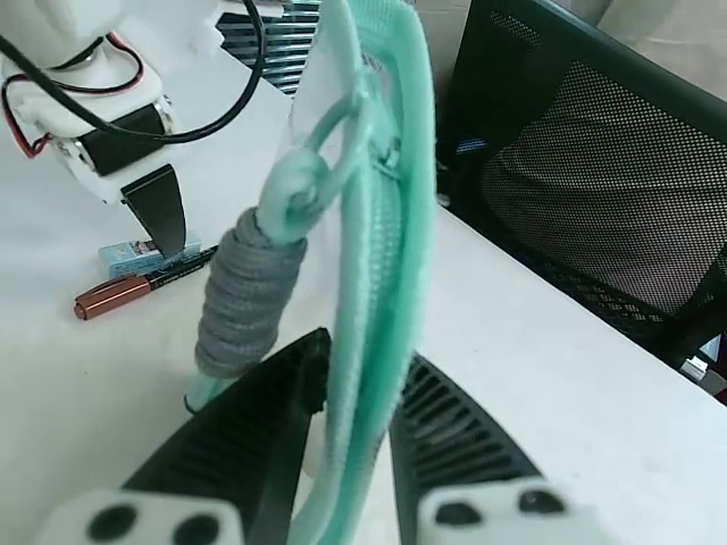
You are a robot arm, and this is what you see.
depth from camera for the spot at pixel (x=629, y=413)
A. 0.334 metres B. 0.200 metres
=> A
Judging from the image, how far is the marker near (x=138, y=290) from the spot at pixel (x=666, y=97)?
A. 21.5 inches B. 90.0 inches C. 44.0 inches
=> A
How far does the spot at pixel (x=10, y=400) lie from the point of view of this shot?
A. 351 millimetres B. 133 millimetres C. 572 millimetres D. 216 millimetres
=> D
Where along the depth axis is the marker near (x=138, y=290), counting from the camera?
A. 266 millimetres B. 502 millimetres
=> A
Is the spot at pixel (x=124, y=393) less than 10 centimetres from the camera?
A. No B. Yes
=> A
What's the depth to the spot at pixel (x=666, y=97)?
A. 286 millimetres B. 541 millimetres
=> B
